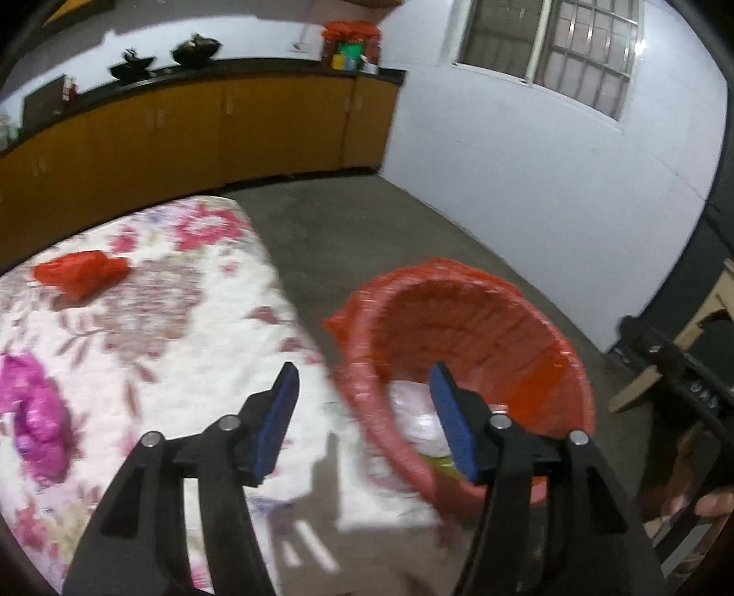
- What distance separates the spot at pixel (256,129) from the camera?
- 129.4 centimetres
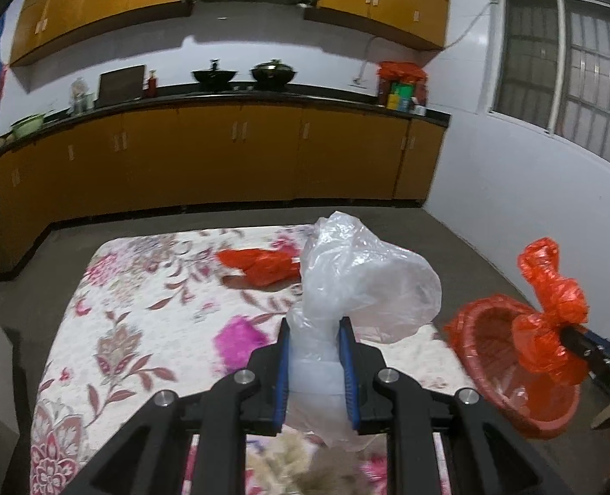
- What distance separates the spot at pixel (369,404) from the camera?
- 6.3 centimetres
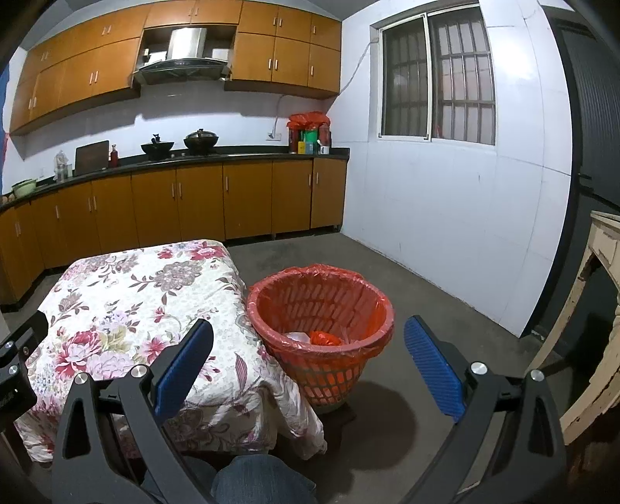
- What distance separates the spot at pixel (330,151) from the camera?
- 236.3 centimetres
